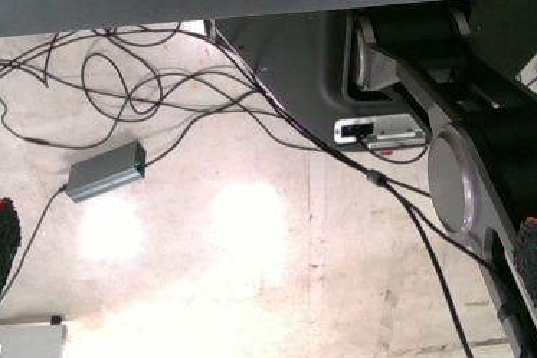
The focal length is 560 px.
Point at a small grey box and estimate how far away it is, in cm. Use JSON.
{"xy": [115, 168], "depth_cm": 140.3}
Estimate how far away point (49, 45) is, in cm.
123.4
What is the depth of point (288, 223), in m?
1.670
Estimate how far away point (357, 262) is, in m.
1.810
